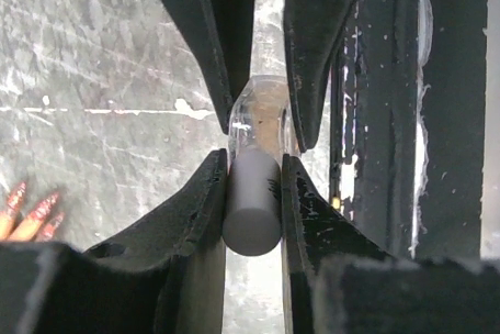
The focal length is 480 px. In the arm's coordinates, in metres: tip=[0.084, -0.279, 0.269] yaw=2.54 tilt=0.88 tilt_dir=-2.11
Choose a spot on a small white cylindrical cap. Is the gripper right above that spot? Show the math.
Small white cylindrical cap: at (252, 199)
Going straight down, the gripper lands at: (260, 164)
Error right in the picture ≈ 0.002 m
Error up in the picture ≈ -0.005 m
Picture right, in the arm's axes = (cos(yaw), sin(yaw)) = (cos(2.54), sin(2.54)) = (-0.824, 0.566)
Picture up, in the arm's axes = (-sin(yaw), cos(yaw)) = (-0.566, -0.824)
Move = error right * picture right + error up * picture up = 0.002 * (-0.824, 0.566) + (-0.005) * (-0.566, -0.824) = (0.001, 0.005) m
New position = tip + move = (0.084, -0.279) + (0.001, 0.005) = (0.085, -0.274) m
Distance to move = sqrt(0.001^2 + 0.005^2) = 0.005 m
Lined up (within 0.02 m)? 0.005 < 0.02, so yes
